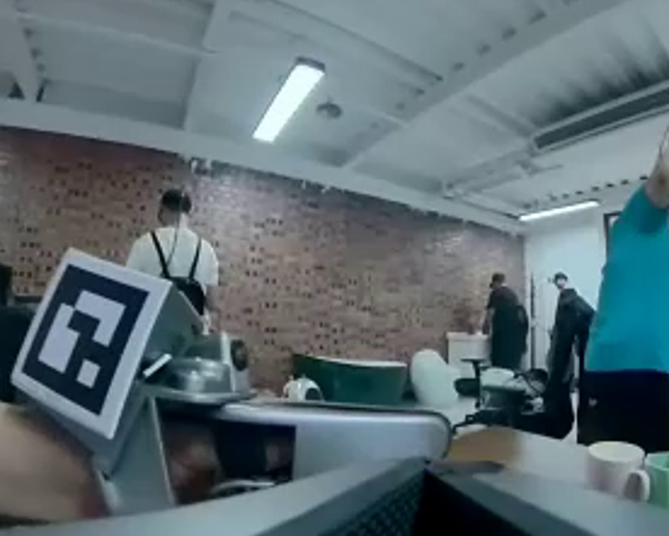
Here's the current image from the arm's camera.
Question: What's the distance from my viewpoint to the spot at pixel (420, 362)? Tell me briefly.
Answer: Roughly 4.00 metres from the viewpoint.

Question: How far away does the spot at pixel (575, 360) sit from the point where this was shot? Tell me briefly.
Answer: It's about 1.76 metres away.

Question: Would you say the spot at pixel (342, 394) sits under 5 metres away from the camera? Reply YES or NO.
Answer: YES.

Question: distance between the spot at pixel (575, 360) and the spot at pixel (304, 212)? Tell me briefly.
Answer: Best guess: 2.95 metres.

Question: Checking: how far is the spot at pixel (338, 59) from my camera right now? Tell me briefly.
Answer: Looks like 2.57 metres.

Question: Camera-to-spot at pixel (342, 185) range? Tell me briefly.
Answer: Looks like 4.09 metres.

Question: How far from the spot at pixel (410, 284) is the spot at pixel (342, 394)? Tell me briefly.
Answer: Best guess: 1.74 metres.

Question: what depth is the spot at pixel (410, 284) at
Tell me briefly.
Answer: It's 4.33 metres away.

